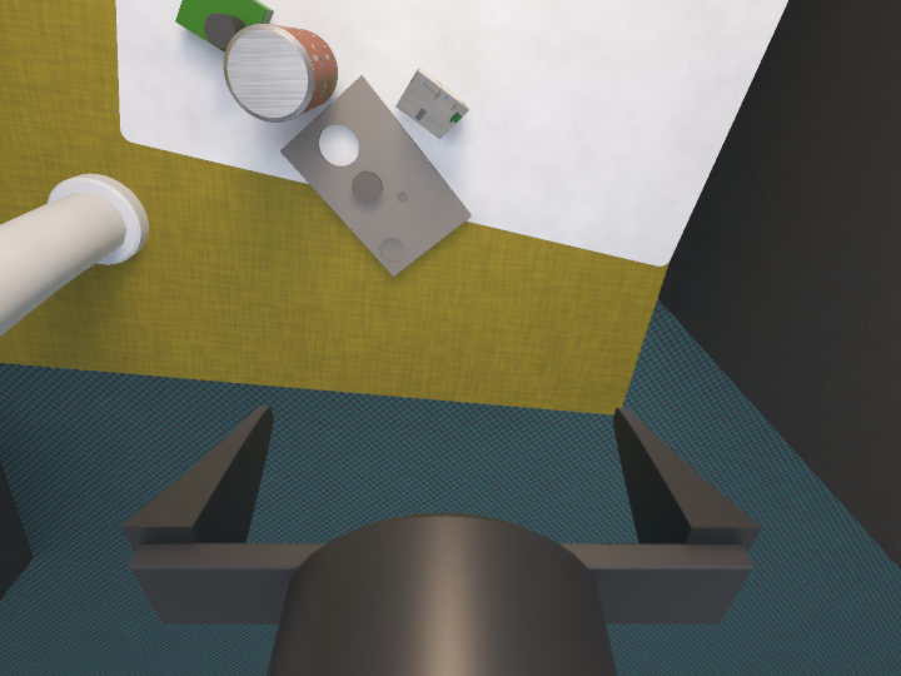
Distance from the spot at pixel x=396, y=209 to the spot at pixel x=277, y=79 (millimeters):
185
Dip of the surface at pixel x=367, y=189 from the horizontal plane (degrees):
0
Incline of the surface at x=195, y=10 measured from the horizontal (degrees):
0
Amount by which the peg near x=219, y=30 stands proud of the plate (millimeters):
33
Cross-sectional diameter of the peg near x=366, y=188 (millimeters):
31
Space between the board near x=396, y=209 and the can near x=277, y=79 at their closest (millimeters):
4
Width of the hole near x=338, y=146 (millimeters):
40
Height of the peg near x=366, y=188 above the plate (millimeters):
6
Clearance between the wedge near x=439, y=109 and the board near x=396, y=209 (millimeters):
6
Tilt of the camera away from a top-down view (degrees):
28
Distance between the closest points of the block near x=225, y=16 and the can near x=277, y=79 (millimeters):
8
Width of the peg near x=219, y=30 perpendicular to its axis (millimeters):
25
